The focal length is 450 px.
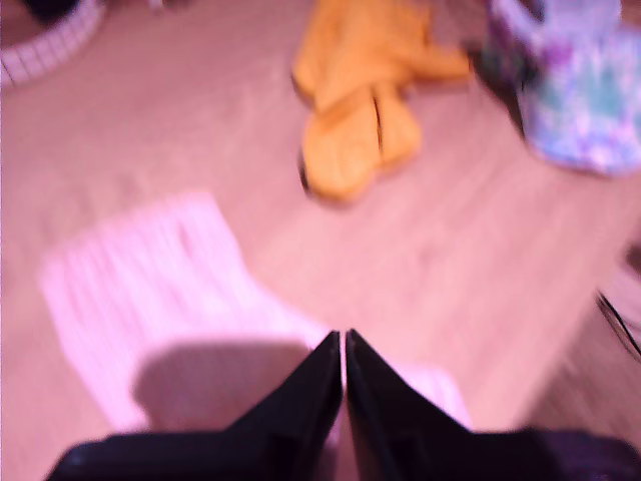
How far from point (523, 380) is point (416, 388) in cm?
7.6

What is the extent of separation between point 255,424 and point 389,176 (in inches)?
10.32

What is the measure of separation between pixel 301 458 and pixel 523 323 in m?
0.238

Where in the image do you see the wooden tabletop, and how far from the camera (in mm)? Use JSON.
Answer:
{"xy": [481, 271], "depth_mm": 293}

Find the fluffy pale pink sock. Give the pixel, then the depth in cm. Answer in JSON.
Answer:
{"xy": [161, 300], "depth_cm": 24.9}

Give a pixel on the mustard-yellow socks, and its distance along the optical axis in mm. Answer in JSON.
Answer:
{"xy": [362, 99], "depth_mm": 308}

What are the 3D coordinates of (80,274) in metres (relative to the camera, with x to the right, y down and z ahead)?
(-0.137, 0.016, 0.253)

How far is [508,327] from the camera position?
0.906ft

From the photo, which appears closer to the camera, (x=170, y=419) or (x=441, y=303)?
(x=170, y=419)

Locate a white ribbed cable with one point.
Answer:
(49,46)

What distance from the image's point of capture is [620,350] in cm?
27.4

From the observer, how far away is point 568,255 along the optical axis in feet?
0.992

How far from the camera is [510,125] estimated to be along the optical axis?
354mm

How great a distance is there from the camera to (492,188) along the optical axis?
324 millimetres

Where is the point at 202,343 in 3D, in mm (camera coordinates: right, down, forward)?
(-66, 52, 242)

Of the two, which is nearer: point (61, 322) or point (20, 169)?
point (61, 322)

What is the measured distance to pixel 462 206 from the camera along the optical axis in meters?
0.316

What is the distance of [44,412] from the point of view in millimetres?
238

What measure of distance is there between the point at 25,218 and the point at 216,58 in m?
0.188

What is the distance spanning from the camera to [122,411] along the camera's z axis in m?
0.227

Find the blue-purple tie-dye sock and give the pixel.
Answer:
[580,95]

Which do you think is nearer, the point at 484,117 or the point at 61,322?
the point at 61,322
